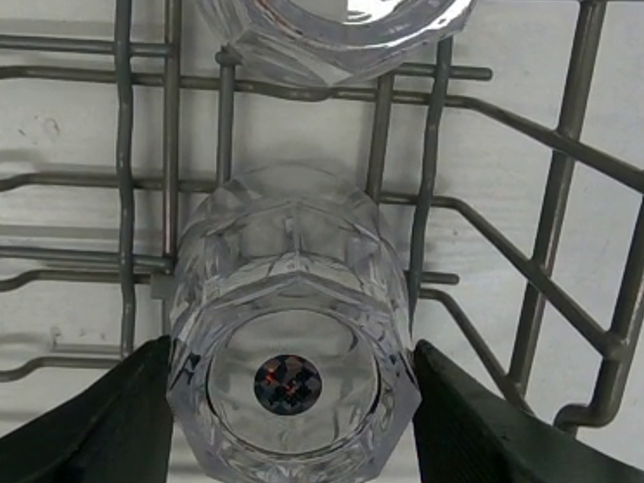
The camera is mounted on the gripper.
Estimate depth: pixel [97, 6]. 17.5 cm
How far from the camera would you say pixel [374, 234] is? 15.5 cm
Tell me which of pixel [442, 11] and pixel [423, 288] is more distant from the lens. pixel [423, 288]
How far off is pixel [165, 225] from pixel [97, 6]? 6.1 cm
For pixel [547, 414] and pixel [165, 225], which is farther from the camera? pixel [547, 414]
Give me the range from the camera to pixel [167, 30]. 17.6 cm
